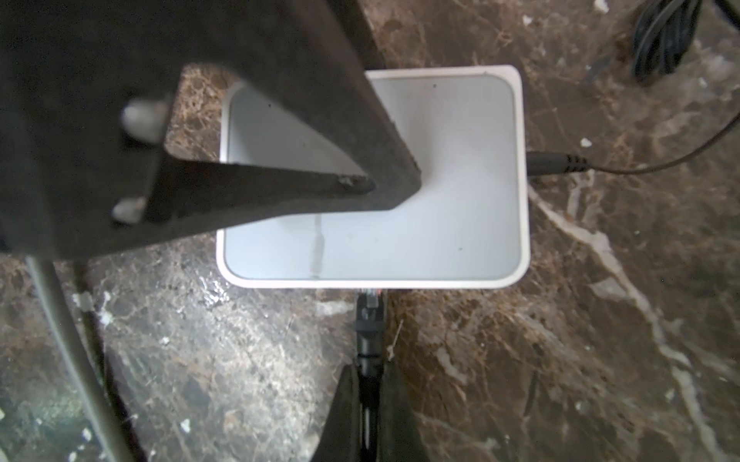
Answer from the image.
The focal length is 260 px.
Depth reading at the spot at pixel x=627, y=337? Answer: 0.100 m.
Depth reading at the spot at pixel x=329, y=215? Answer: 0.087 m.
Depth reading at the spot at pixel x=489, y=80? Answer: 0.087 m.
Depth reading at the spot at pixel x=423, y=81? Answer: 0.089 m.
